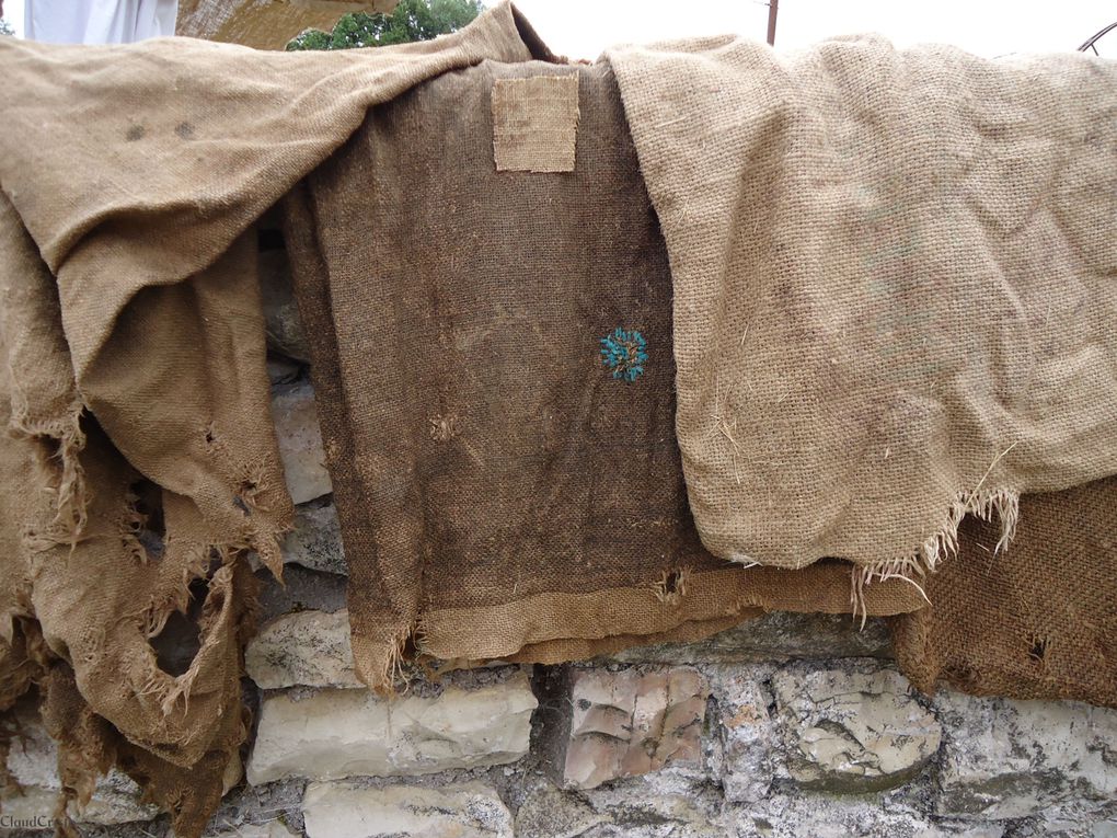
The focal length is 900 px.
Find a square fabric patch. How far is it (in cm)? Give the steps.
Pixel: (536, 123)
Opposite edges: (527, 171), (542, 76)
Apparent size = sqrt((542 - 527)**2 + (171 - 76)**2) = 96 px
Physical size ~ 10.3 cm
Distance = focal length * physical size / apparent size = 900 * 10.3 / 96 = 96.6 cm
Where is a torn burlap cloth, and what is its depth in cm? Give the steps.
Pixel: (509, 383)
Opposite edges: (425, 84), (590, 652)
Apparent size = sqrt((590 - 425)**2 + (652 - 84)**2) = 591 px
Physical size ~ 65.0 cm
Distance = focal length * physical size / apparent size = 900 * 65.0 / 591 = 99.0 cm
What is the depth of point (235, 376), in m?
0.978
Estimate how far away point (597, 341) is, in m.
0.994
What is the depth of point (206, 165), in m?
0.915
